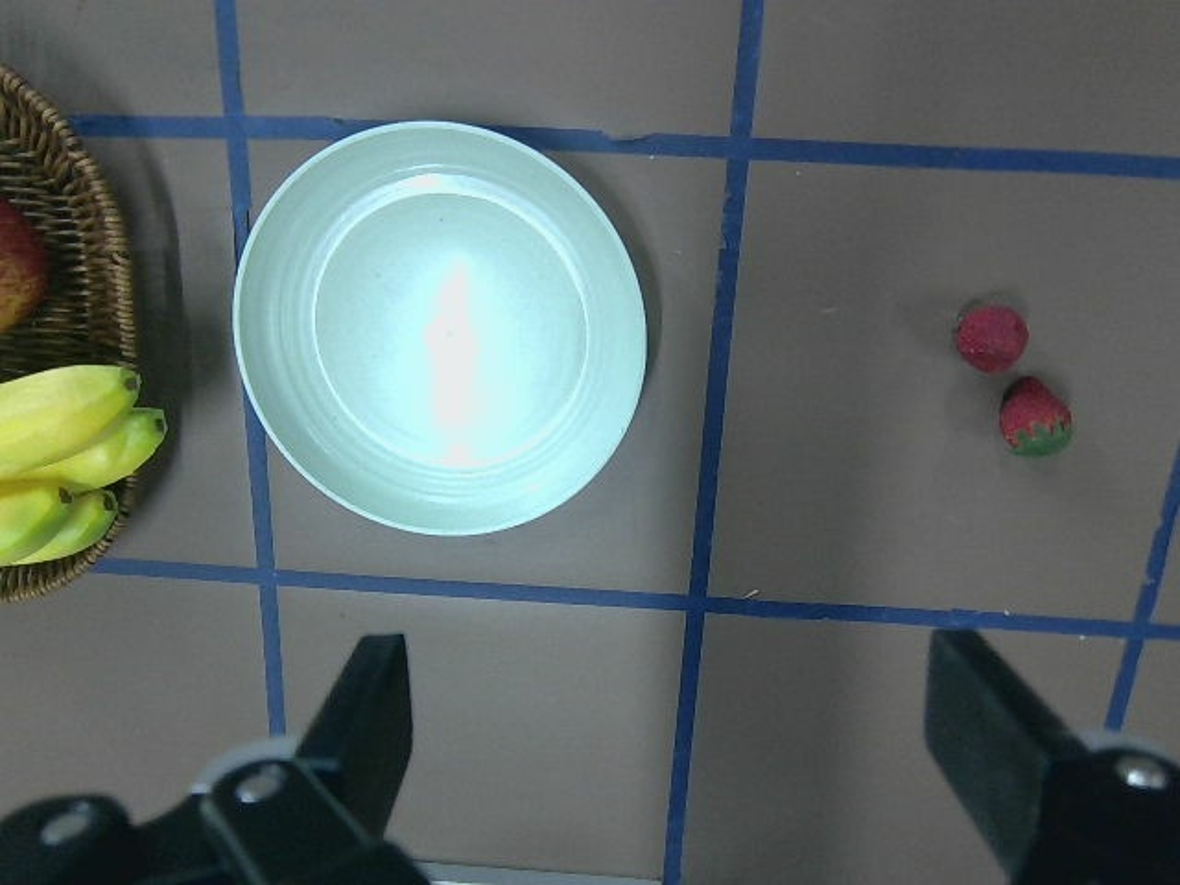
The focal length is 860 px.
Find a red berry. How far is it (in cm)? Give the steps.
Pixel: (992, 332)
Edges: (960, 321), (1023, 353)
Size in the image = √((1023 − 960)² + (353 − 321)²) = 71 px
True size ≈ 3.1 cm
Distance = focal length × true size / size in the image = 860 × 3.1 / 71 = 37.5 cm
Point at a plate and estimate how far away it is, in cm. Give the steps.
Pixel: (439, 330)
Edges: (438, 122), (438, 533)
Size in the image = 533 − 122 = 411 px
True size ≈ 19.9 cm
Distance = focal length × true size / size in the image = 860 × 19.9 / 411 = 41.6 cm
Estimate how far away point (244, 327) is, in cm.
41.5
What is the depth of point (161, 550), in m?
0.481
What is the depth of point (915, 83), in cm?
39.1
